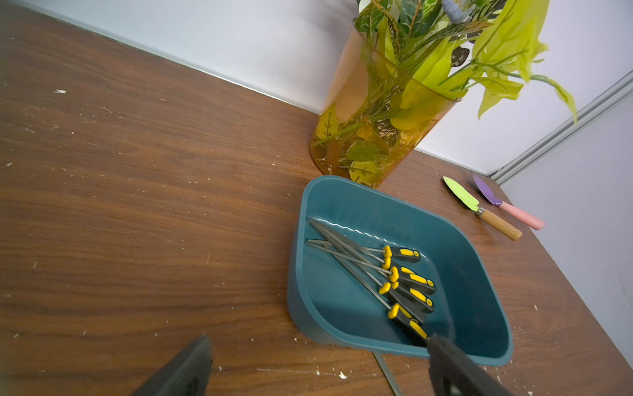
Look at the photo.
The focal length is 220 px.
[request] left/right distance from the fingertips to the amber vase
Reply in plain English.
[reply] For the amber vase: 83 mm to the right.
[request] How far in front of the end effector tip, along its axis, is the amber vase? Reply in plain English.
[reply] Still 245 mm.
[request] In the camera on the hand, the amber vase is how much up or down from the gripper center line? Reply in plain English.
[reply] Jog 67 mm up.
